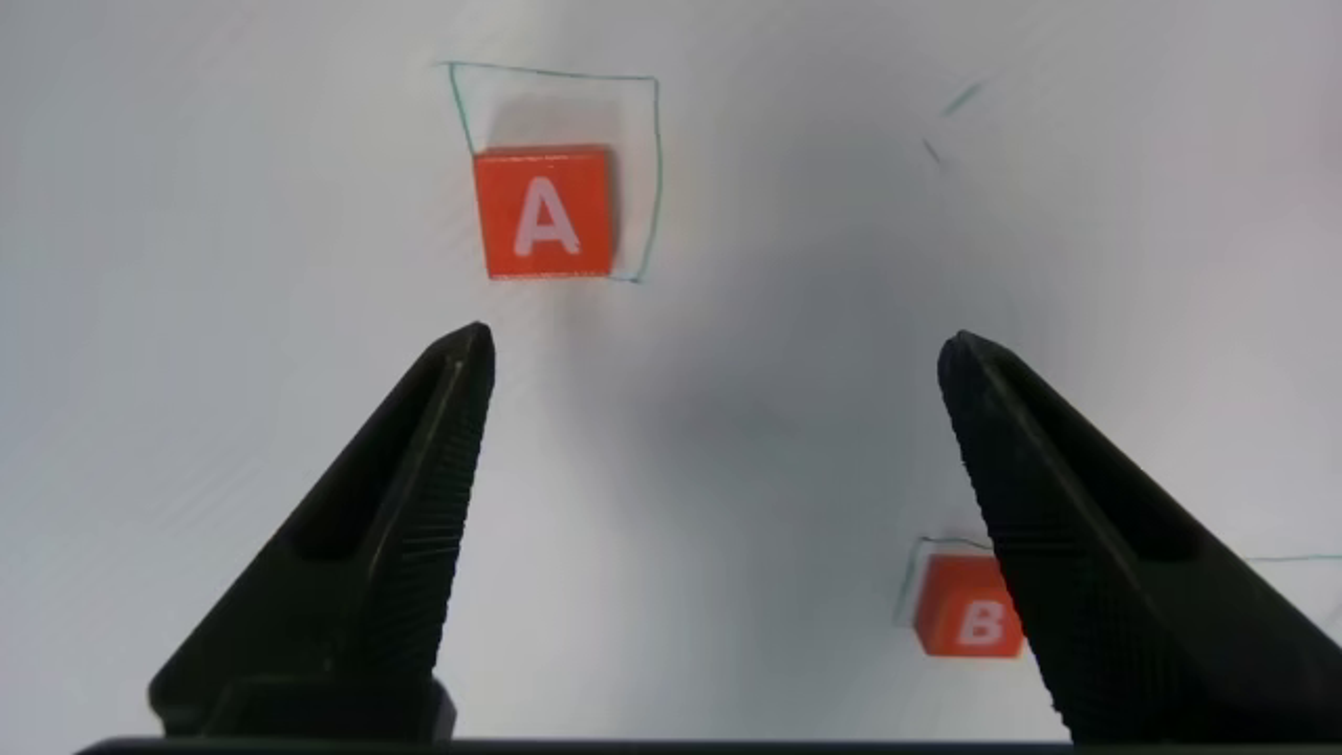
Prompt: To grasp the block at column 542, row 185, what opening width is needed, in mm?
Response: 30

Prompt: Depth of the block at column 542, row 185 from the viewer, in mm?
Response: 152

